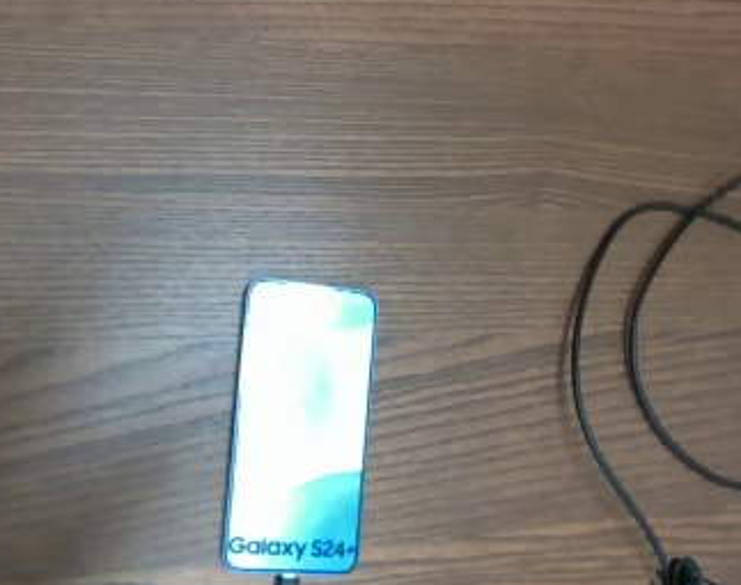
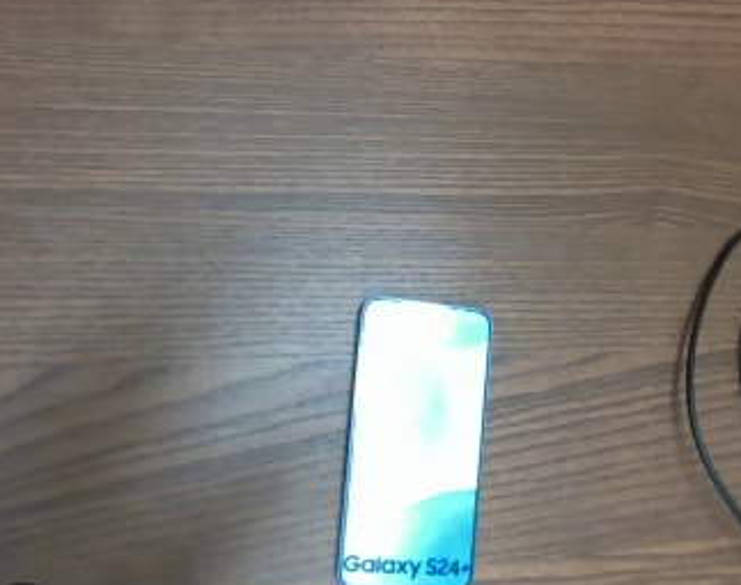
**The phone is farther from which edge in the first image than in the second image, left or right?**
right

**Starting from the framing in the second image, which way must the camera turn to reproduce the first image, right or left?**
right

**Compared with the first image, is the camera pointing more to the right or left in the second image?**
left

